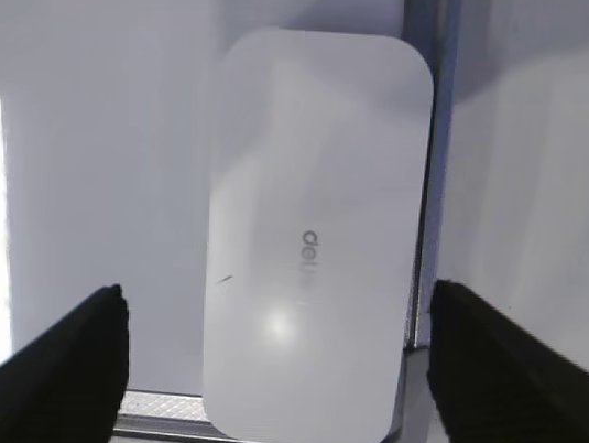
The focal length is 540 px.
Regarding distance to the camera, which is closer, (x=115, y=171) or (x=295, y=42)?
(x=295, y=42)

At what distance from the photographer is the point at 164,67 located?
18.1 cm

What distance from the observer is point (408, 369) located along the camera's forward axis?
0.195 metres

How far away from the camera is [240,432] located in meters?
0.183

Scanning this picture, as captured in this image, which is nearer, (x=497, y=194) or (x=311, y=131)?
(x=311, y=131)

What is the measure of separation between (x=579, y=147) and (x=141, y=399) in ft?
0.608

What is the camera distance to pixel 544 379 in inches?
3.22

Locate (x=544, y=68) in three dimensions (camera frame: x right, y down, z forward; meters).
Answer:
(0.084, -0.051, 0.184)

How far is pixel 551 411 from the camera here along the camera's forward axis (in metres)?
0.074

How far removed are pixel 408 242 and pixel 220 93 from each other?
7.0 centimetres

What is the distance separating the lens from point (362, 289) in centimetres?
16.2

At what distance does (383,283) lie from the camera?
0.162 metres

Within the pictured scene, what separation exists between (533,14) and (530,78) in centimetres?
2.1

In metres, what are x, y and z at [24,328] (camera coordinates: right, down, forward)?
(-0.104, 0.041, 0.208)

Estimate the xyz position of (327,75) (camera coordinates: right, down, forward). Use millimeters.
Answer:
(9, -42, 153)

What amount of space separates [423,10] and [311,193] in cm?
7.1

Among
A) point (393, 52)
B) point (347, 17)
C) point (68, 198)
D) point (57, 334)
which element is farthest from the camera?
point (68, 198)

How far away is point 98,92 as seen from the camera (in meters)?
0.185

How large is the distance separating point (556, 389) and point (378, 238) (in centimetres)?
8.3

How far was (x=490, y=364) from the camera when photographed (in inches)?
3.59

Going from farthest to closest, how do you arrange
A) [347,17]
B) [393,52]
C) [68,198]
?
[68,198] > [347,17] > [393,52]

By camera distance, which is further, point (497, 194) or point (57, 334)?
point (497, 194)

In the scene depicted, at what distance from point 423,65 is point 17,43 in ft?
0.446
